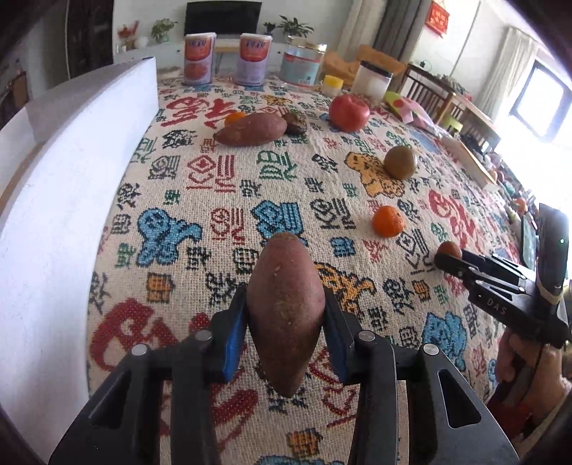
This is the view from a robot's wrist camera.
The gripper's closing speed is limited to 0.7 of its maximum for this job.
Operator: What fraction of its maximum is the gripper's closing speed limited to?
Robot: It is limited to 0.7 of its maximum.
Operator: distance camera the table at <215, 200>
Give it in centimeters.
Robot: 19.1 centimeters.
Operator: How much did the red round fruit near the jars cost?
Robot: Can't tell from the photo.
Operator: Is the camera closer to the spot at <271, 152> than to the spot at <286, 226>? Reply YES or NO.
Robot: NO.
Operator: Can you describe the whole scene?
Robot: A table covered with a cloth of bold, multicolored designs fills most of the view, with several fruits or vegetables on it and cans and jars at the far end. A black gripper in front holds a long reddish-brown item, while a person's hand at the right holds another black gripping tool with a small round item at its tip. A large white container stands on the left, and plants and curtains are visible in the background.
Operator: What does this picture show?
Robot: A black gripper holds a reddish-brown, sweet potato-like item above a table with a colorful patterned cloth, where fruit and containers are spread out.
